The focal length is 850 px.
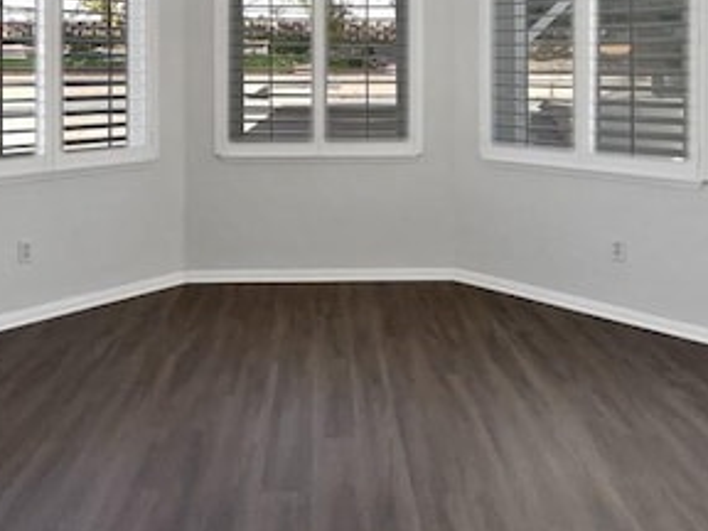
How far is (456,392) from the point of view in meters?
3.81

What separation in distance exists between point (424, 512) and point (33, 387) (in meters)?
2.05

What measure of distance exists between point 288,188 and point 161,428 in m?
2.51

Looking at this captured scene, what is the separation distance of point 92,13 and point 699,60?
349cm

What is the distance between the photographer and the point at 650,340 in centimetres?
447

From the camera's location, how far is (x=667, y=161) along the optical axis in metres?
4.50

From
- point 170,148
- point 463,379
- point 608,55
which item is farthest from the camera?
point 170,148

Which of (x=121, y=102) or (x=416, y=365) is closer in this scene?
(x=416, y=365)

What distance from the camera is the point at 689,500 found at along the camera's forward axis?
281 centimetres

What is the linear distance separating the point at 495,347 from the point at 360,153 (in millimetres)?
1835

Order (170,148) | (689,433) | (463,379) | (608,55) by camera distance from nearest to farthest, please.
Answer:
(689,433) → (463,379) → (608,55) → (170,148)

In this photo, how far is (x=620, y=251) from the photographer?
15.7ft

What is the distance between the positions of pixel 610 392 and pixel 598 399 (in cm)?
11

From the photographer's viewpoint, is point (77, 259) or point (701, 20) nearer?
point (701, 20)

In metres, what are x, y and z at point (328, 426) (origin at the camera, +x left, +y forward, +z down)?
(0.10, 3.47, 0.62)

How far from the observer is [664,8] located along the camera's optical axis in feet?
14.5

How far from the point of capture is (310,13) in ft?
18.1

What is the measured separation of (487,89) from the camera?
5.35 meters

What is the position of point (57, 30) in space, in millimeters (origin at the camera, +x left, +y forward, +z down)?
(1699, 4836, -1356)

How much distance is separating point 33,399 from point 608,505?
7.98ft

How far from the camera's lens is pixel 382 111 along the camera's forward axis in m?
5.62

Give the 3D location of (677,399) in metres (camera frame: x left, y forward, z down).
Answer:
(-1.39, 3.66, 0.56)

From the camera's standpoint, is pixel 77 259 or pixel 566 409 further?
pixel 77 259
